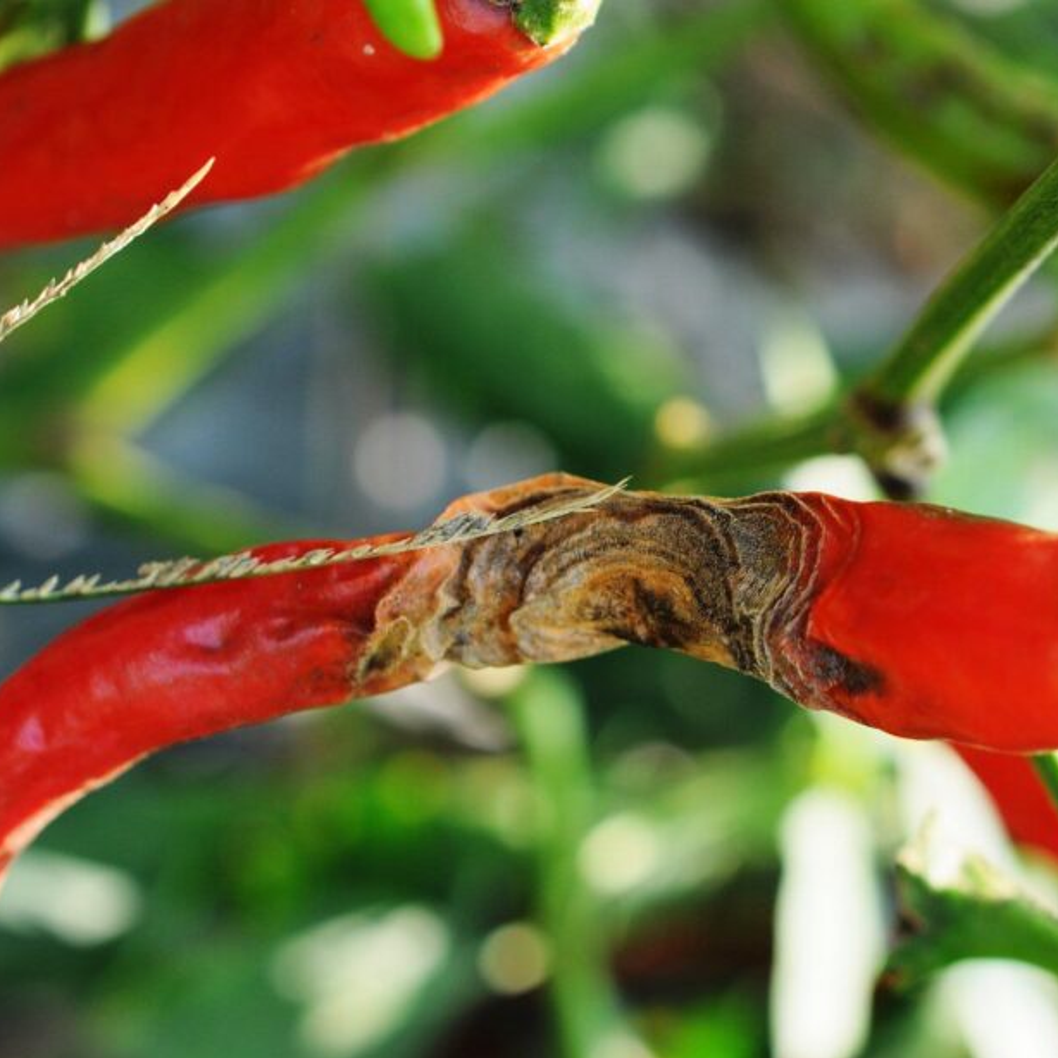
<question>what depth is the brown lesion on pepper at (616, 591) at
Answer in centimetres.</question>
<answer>approx. 20.8 cm</answer>
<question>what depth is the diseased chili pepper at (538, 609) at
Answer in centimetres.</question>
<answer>approx. 20.9 cm</answer>
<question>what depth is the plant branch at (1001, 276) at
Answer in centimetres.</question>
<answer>approx. 21.9 cm</answer>
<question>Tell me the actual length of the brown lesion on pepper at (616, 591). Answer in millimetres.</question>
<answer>approx. 33 mm</answer>
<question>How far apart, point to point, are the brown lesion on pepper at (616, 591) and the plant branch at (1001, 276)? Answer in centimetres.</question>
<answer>approx. 4.1 cm</answer>
